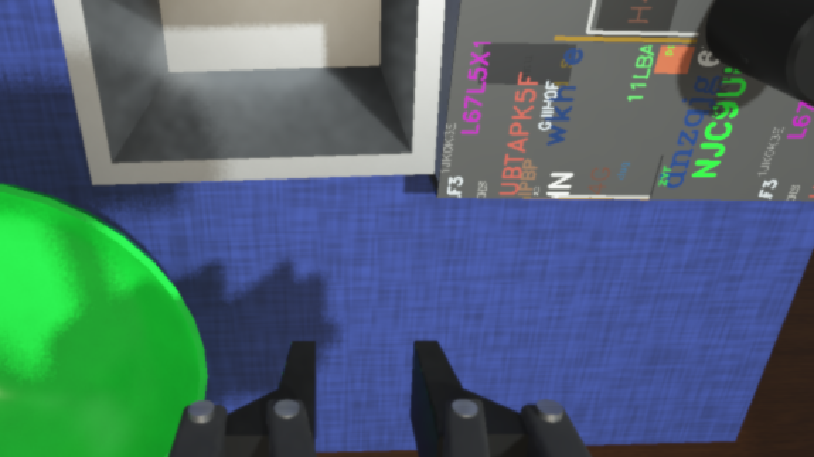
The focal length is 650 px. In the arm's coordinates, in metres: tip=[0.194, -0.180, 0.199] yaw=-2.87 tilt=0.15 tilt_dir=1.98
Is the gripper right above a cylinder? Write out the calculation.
Cylinder: pixel (779, 31)
Spot straight below the gripper: (336, 144)
Offset right in the image ≈ 0.119 m
Offset up in the image ≈ 0.060 m
Image right, in the arm's axes = (cos(yaw), sin(yaw)) = (cos(-2.87), sin(-2.87)) = (-0.963, -0.268)
Image up, in the arm's axes = (-sin(yaw), cos(yaw)) = (0.268, -0.963)
Move = offset right × image right + offset up × image up = 0.119 × (-0.963, -0.268) + 0.060 × (0.268, -0.963) = (-0.099, -0.090) m
New position = tip + move = (0.194, -0.180) + (-0.099, -0.090) = (0.095, -0.270) m
Length of the move = √((-0.099)² + (-0.090)²) = 0.134 m
Lined up (within 0.02 m)? 0.134 ≥ 0.02, so no
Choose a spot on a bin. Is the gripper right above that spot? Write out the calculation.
Bin: pixel (254, 47)
Spot straight below the gripper: (336, 144)
Offset right in the image ≈ -0.031 m
Offset up in the image ≈ 0.041 m
Image right, in the arm's axes = (cos(yaw), sin(yaw)) = (cos(-2.87), sin(-2.87)) = (-0.963, -0.268)
Image up, in the arm's axes = (-sin(yaw), cos(yaw)) = (0.268, -0.963)
Move = offset right × image right + offset up × image up = -0.031 × (-0.963, -0.268) + 0.041 × (0.268, -0.963) = (0.041, -0.031) m
New position = tip + move = (0.194, -0.180) + (0.041, -0.031) = (0.235, -0.211) m
Length of the move = √(0.041² + (-0.031)²) = 0.051 m
Lined up (within 0.02 m)? 0.051 ≥ 0.02, so no
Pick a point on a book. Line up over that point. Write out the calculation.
Book: pixel (623, 14)
Spot straight below the gripper: (336, 144)
Offset right in the image ≈ 0.091 m
Offset up in the image ≈ 0.059 m
Image right, in the arm's axes = (cos(yaw), sin(yaw)) = (cos(-2.87), sin(-2.87)) = (-0.963, -0.268)
Image up, in the arm's axes = (-sin(yaw), cos(yaw)) = (0.268, -0.963)
Move = offset right × image right + offset up × image up = 0.091 × (-0.963, -0.268) + 0.059 × (0.268, -0.963) = (-0.072, -0.081) m
New position = tip + move = (0.194, -0.180) + (-0.072, -0.081) = (0.122, -0.261) m
Length of the move = √((-0.072)² + (-0.081)²) = 0.108 m
Lined up to begin with (within 0.02 m)? 0.108 ≥ 0.02, so no
